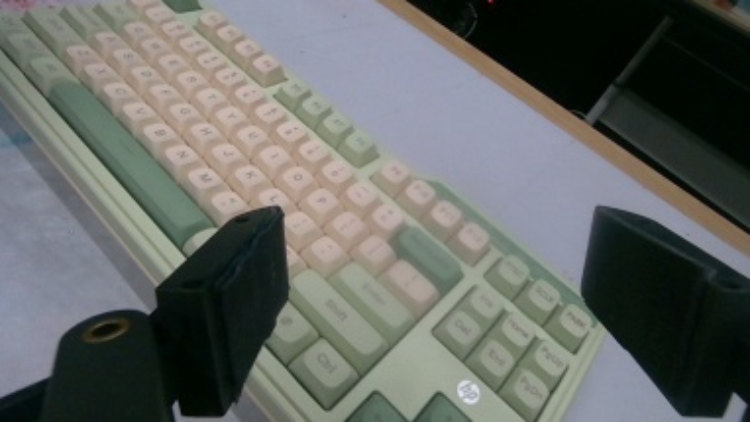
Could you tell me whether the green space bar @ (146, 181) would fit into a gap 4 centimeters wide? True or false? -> True
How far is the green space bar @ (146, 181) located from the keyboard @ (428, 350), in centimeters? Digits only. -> 15
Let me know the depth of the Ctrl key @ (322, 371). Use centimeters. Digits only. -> 16
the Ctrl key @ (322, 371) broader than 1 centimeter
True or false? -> True
